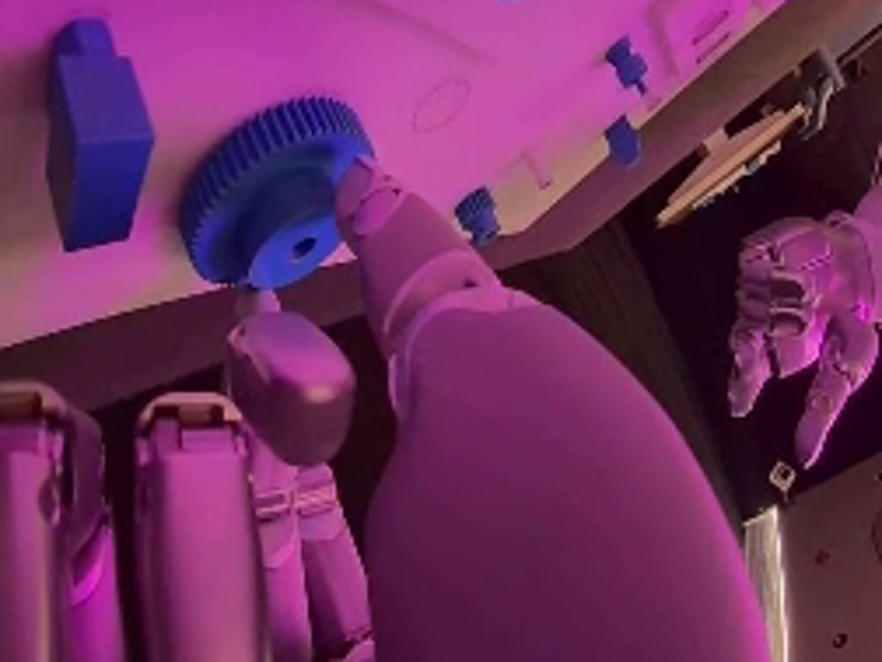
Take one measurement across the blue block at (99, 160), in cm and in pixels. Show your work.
True size ≈ 3.0 cm
Edge pixels: (99, 19), (99, 246)
Size in the image = 246 - 19 = 227 px
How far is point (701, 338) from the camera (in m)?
2.49
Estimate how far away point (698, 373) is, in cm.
251.7
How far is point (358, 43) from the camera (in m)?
0.10
